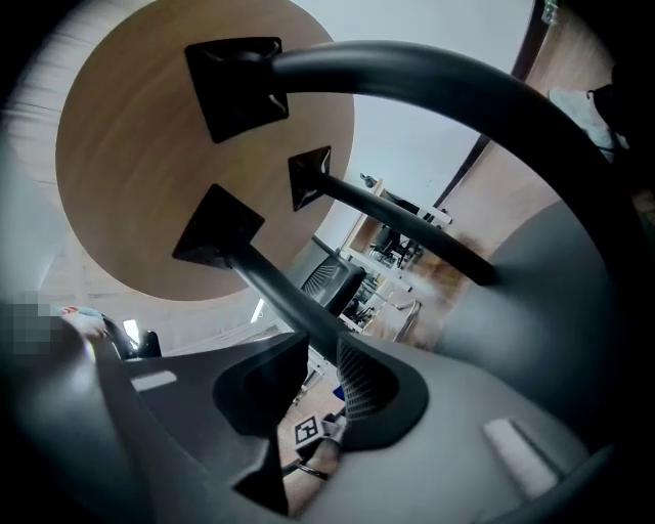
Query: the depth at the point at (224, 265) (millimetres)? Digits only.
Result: 480
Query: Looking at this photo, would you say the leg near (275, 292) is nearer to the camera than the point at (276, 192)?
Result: Yes
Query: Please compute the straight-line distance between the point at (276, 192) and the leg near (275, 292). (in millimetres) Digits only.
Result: 334
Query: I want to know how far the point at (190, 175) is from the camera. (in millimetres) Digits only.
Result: 249
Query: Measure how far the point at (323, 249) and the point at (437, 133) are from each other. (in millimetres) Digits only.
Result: 1527
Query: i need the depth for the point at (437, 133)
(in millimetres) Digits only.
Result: 1028
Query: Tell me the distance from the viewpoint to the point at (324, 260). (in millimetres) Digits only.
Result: 1039
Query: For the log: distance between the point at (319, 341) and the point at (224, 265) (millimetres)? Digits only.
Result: 419
